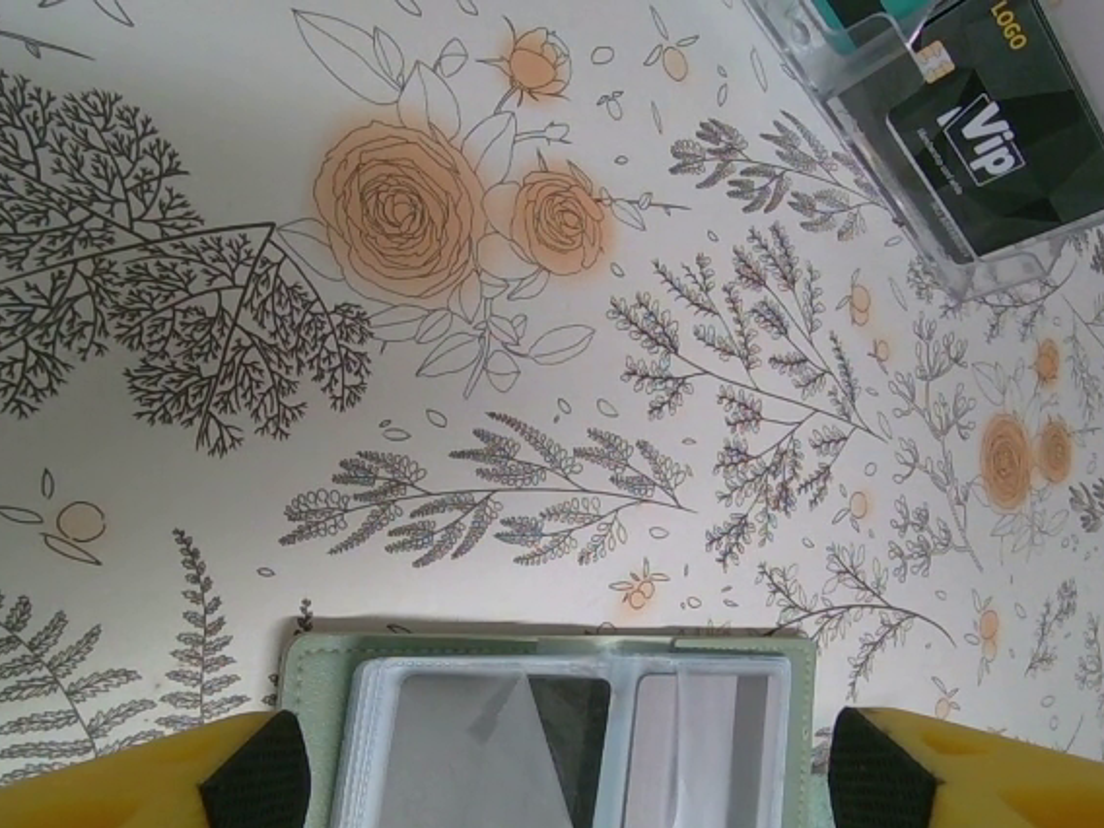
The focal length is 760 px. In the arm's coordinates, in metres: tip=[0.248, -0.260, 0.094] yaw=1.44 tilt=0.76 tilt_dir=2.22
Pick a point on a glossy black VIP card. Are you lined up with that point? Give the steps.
Glossy black VIP card: at (1001, 135)
Where the gripper would land if lowered vertically: (369, 655)
Offset right in the image ≈ 0.196 m
Offset up in the image ≈ 0.146 m
Image right, in the arm's axes = (cos(yaw), sin(yaw)) = (cos(1.44), sin(1.44)) = (0.130, 0.991)
Image up, in the arm's axes = (-sin(yaw), cos(yaw)) = (-0.991, 0.130)
Move = offset right × image right + offset up × image up = 0.196 × (0.130, 0.991) + 0.146 × (-0.991, 0.130) = (-0.119, 0.213) m
New position = tip + move = (0.248, -0.260) + (-0.119, 0.213) = (0.129, -0.047) m
Length of the move = √((-0.119)² + 0.213²) = 0.244 m
Lined up (within 0.02 m)? 0.244 ≥ 0.02, so no
